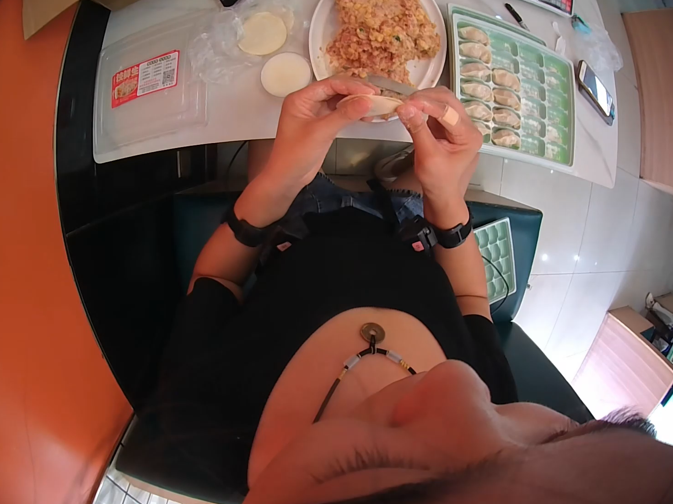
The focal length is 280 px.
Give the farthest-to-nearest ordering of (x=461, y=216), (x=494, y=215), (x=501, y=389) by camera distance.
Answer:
(x=494, y=215), (x=461, y=216), (x=501, y=389)

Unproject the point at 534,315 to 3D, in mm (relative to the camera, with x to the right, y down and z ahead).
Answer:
(1401, 441, 1579)

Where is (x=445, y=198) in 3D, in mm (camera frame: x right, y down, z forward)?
(122, -61, 292)

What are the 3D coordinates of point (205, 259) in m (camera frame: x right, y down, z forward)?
(-0.188, 0.010, 0.370)

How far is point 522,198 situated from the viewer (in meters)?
1.230

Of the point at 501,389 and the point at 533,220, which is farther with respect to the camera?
the point at 533,220

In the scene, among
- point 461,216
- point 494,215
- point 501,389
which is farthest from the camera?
point 494,215

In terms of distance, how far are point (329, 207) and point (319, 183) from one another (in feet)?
0.387

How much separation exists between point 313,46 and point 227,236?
304 millimetres

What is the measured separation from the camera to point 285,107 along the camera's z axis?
0.245m

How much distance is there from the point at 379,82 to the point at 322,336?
33.8cm

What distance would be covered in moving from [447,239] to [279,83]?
12.69 inches

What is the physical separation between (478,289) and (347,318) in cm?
25.6

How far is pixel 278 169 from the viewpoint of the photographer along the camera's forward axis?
26.7 centimetres

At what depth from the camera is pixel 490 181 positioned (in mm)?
1203

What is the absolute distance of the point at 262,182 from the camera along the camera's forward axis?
0.934 feet

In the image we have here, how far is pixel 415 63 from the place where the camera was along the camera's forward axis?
0.357m

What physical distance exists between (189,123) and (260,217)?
0.238 m

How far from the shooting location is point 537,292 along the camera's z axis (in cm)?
151.4

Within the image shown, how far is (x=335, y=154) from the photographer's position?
1124 mm

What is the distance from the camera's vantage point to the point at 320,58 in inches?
13.57

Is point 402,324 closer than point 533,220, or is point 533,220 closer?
point 402,324
